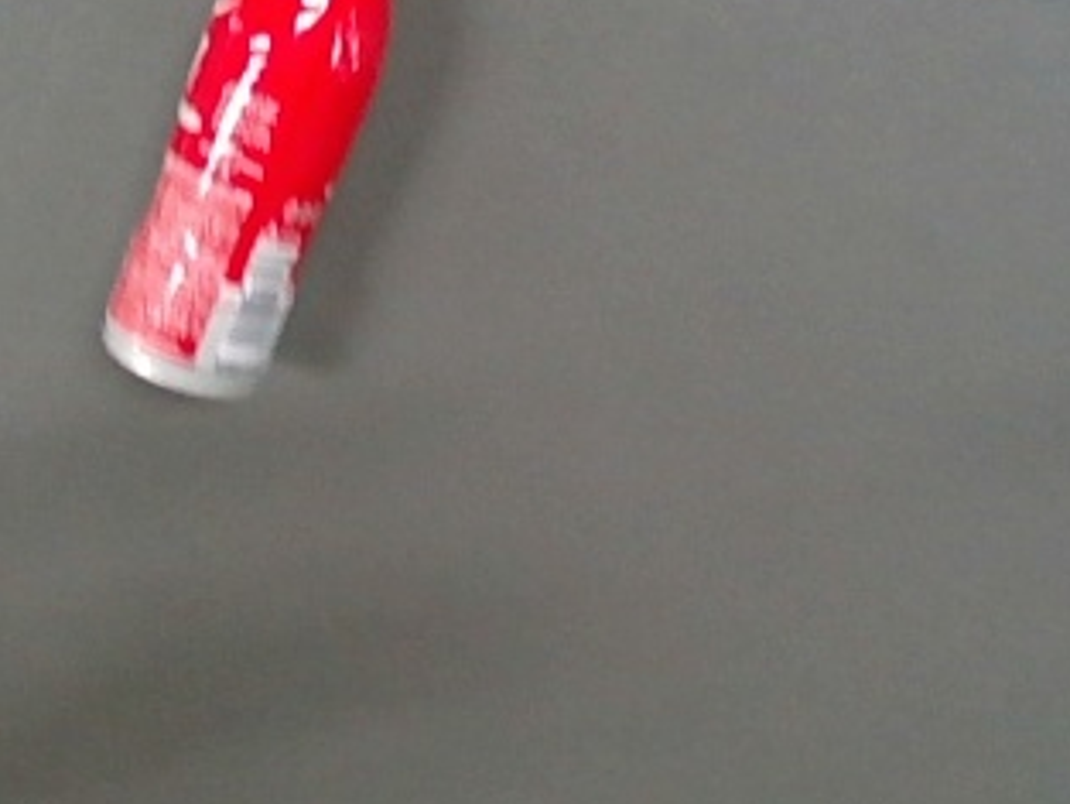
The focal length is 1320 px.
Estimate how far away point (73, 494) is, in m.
0.458
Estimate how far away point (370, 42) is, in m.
0.381
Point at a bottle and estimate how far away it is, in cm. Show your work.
Position in the image: (278, 80)
Edges: (200, 49), (363, 110)
Span in the image = √((363 - 200)² + (110 - 49)²) = 174 px
Real span ≈ 4.9 cm
Depth = focal length · real span / span in the image = 1320 · 4.9 / 174 = 37.2 cm
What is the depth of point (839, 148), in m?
0.426
